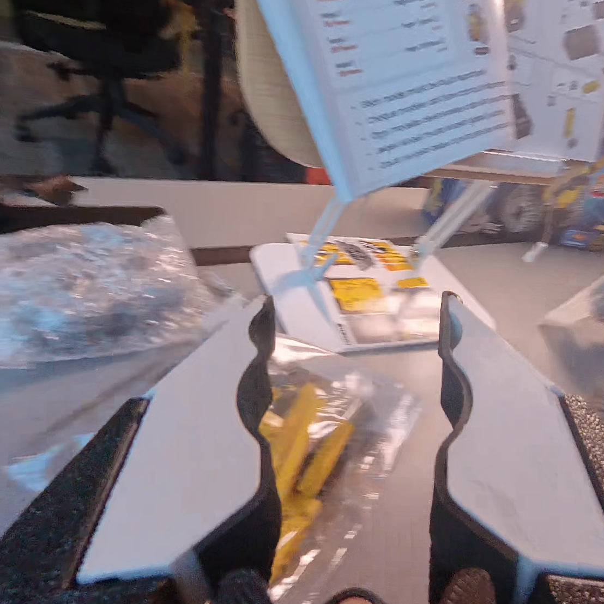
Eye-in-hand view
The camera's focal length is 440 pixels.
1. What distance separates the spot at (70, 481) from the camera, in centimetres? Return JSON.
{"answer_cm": 7.8}
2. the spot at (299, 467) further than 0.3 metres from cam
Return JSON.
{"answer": false}
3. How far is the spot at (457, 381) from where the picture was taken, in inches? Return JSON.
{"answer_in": 3.9}
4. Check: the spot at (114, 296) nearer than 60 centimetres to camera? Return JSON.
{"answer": true}
